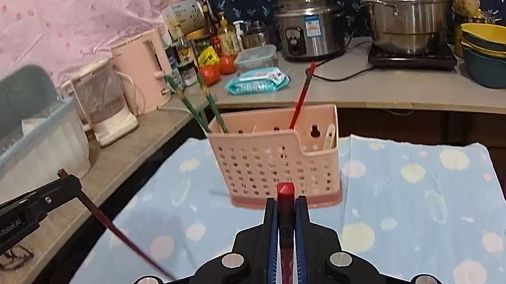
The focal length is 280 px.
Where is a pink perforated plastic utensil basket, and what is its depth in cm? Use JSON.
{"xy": [259, 154], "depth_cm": 38.5}
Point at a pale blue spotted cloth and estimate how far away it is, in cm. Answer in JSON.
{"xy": [417, 208], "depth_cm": 38.0}
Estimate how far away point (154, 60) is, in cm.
78.3
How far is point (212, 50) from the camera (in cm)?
110.1
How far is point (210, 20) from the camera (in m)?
1.175
